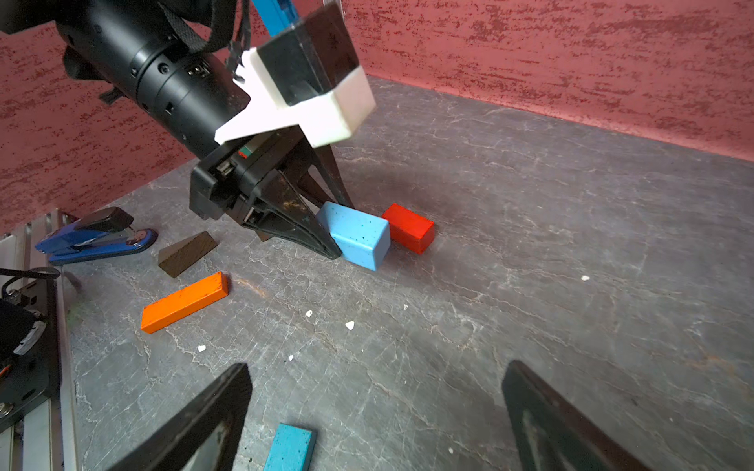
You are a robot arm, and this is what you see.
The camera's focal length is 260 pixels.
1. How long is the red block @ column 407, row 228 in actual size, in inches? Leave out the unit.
2.6
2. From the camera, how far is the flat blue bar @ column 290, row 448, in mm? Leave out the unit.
200
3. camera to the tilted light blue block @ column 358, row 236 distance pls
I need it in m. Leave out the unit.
0.193
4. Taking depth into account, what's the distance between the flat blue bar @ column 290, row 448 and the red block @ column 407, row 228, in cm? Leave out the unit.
21.4
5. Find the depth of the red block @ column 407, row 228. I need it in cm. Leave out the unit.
30.4
